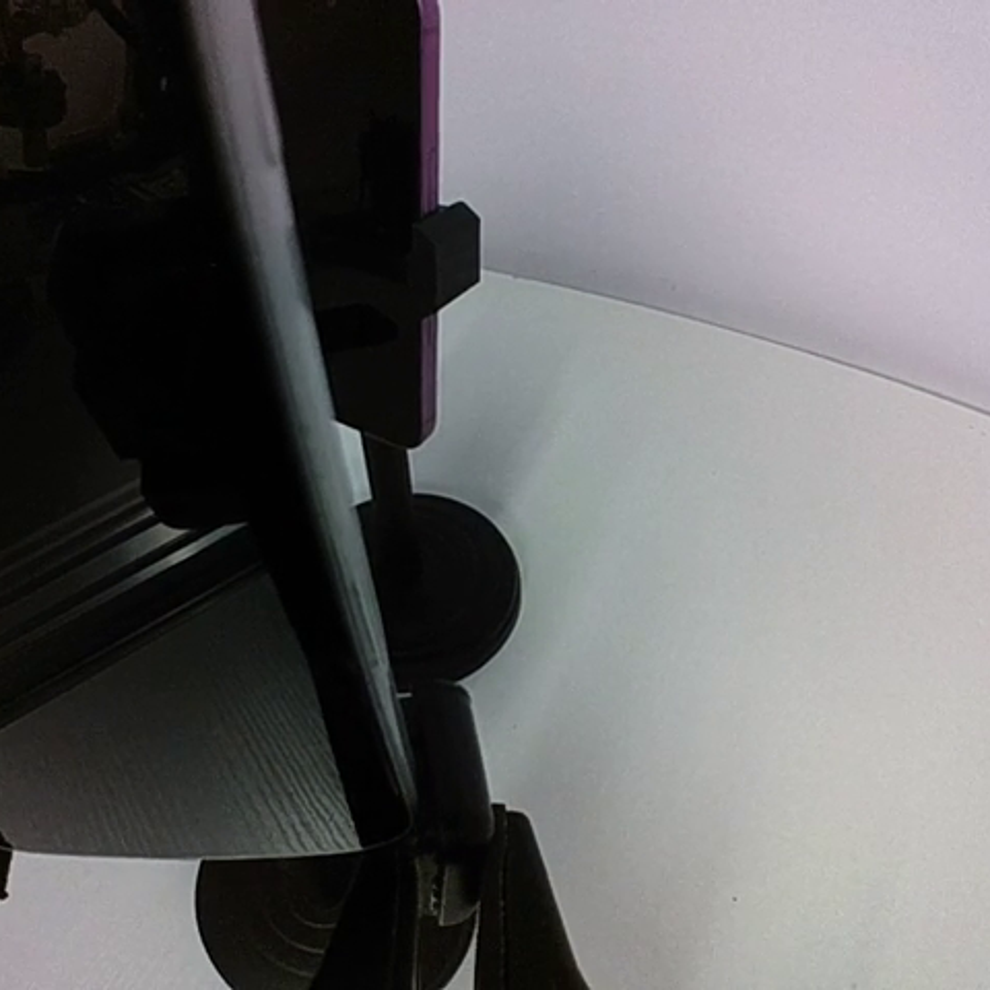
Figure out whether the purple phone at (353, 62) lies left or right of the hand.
left

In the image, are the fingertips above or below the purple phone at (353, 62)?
below

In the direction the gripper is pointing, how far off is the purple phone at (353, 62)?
129 millimetres

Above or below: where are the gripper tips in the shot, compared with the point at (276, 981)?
above

